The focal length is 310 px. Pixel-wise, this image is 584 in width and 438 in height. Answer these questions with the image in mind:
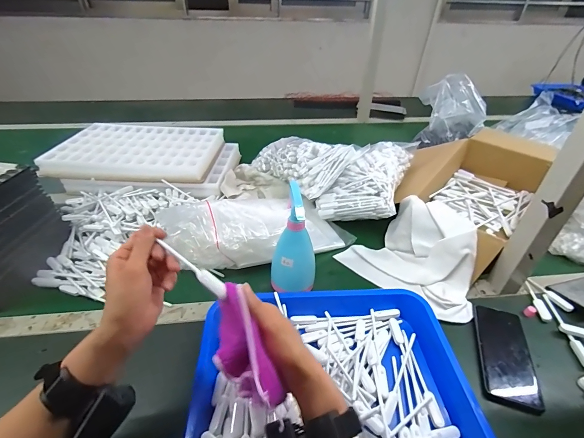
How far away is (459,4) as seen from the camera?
195.8 cm

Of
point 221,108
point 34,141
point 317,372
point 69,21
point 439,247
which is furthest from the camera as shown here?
point 69,21

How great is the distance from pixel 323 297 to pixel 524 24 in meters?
2.526

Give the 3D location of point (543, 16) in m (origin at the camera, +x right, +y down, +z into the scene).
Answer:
(1.632, -1.320, 2.020)

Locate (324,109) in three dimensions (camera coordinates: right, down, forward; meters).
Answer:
(0.143, -0.486, 1.376)

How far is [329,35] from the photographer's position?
6.575ft

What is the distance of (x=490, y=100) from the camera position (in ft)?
5.266

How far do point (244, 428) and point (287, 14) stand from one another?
2164 millimetres

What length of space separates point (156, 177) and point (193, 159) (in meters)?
0.100

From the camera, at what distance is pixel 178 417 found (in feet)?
1.394

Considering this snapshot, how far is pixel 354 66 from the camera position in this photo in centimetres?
221.3

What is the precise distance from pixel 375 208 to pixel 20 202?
0.676 m

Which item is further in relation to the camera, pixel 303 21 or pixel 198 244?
pixel 303 21

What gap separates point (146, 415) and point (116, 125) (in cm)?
81.6

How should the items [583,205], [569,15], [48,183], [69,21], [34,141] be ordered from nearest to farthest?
1. [583,205]
2. [48,183]
3. [34,141]
4. [69,21]
5. [569,15]

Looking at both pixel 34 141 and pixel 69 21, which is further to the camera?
pixel 69 21

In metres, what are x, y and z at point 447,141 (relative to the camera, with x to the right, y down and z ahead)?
(0.427, -0.211, 0.851)

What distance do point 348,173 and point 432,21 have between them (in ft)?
6.035

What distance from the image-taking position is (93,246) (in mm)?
628

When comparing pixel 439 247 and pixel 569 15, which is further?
pixel 569 15

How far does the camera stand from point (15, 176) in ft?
1.799

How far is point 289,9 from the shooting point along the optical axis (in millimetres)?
1882

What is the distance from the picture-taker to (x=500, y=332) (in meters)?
0.515
